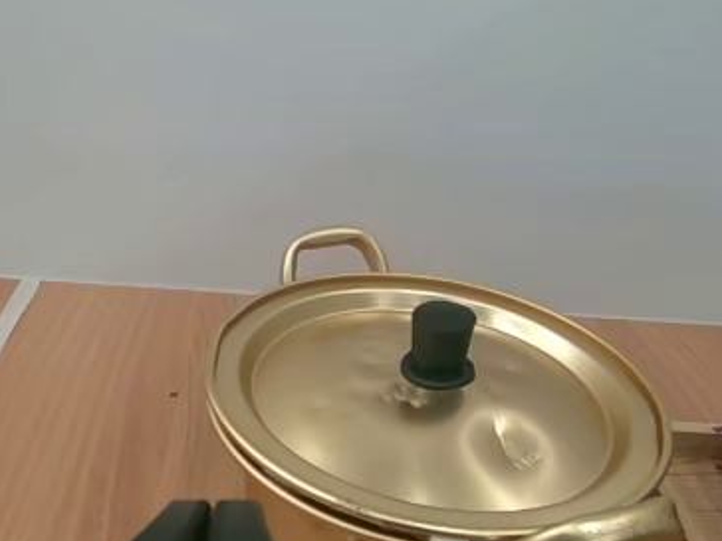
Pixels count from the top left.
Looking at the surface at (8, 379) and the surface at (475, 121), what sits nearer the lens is the surface at (8, 379).
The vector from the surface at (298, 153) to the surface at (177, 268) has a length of 10.7 cm.
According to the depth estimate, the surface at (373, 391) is 27.7 cm from the camera.
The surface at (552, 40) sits 44.1 cm from the camera.
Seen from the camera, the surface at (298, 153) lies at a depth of 45.8 cm.
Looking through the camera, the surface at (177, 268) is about 48.5 cm away.
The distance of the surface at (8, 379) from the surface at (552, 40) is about 34.3 cm.
